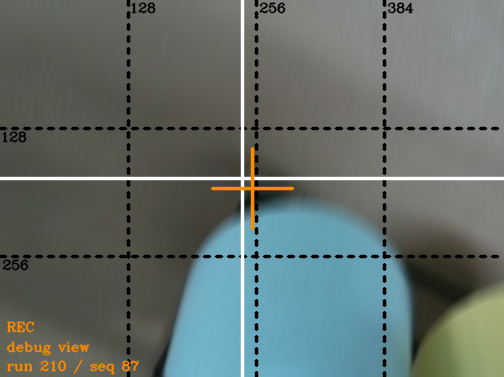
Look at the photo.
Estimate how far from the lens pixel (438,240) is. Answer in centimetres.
~28.1 cm
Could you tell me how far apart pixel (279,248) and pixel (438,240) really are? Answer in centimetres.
~12.8 cm
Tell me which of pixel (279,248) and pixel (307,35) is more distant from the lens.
pixel (307,35)
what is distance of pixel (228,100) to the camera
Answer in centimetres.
~27.7 cm
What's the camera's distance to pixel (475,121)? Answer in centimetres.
~26.7 cm
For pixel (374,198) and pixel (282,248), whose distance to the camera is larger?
pixel (374,198)
